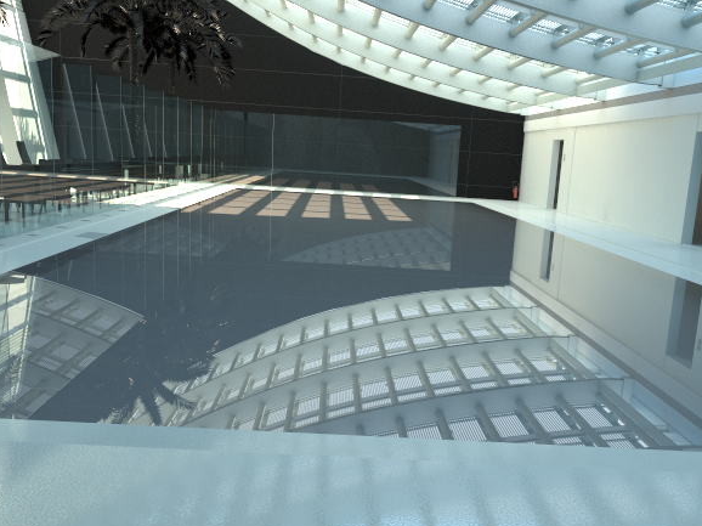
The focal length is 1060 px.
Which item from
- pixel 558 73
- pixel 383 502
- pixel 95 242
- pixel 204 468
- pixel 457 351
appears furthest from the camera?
pixel 558 73

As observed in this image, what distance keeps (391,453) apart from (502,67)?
26.0 meters

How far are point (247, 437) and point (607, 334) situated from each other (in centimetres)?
522

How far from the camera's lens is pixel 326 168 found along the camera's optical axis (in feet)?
137

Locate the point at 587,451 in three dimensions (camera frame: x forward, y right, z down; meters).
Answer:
(5.55, 1.26, 0.99)

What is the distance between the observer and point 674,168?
2363 centimetres

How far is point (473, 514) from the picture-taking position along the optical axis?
429 centimetres

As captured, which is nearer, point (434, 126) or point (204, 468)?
point (204, 468)

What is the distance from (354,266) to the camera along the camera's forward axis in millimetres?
14555

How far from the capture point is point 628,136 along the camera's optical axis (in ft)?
91.1

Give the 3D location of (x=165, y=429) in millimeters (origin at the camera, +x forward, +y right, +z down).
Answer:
(5559, -979, 869)

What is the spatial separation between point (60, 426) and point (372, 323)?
4.49m

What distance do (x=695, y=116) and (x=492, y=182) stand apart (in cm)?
2065

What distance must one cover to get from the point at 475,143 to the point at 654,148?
58.5ft

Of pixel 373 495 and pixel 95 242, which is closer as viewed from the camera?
pixel 373 495

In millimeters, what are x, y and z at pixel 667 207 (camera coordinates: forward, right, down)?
(23848, 6971, -1202)

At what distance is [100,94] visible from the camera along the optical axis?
21.3 meters

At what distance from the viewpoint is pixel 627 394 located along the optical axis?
714 centimetres

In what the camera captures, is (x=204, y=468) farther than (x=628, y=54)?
No

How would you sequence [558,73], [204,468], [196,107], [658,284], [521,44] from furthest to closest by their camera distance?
[196,107], [558,73], [521,44], [658,284], [204,468]

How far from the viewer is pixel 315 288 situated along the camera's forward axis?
39.2 feet

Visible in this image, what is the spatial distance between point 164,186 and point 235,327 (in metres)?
21.0

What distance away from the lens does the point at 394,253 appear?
17.0 meters
